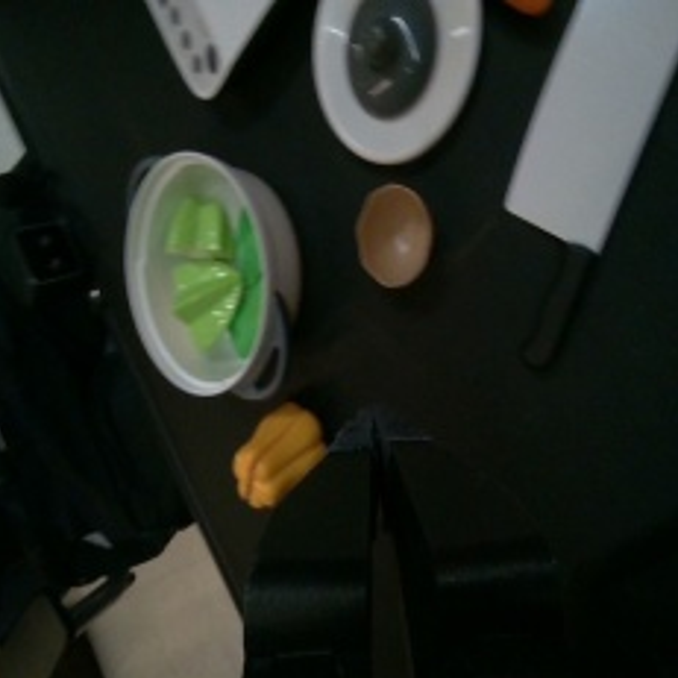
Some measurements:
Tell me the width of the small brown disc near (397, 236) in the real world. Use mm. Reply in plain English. A grasp on the small brown disc near (397, 236) requires a jaw opening of about 46 millimeters.
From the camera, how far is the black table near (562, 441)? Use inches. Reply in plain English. The distance between the lens and the black table near (562, 441) is 10.6 inches.
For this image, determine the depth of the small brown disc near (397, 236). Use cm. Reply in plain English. The z-distance from the camera to the small brown disc near (397, 236) is 28.0 centimeters.
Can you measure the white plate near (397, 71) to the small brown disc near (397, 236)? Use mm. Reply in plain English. Going straight from the white plate near (397, 71) to the small brown disc near (397, 236) covers 70 millimeters.
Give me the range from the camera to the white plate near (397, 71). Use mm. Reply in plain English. Measured from the camera, the white plate near (397, 71) is 267 millimeters away.
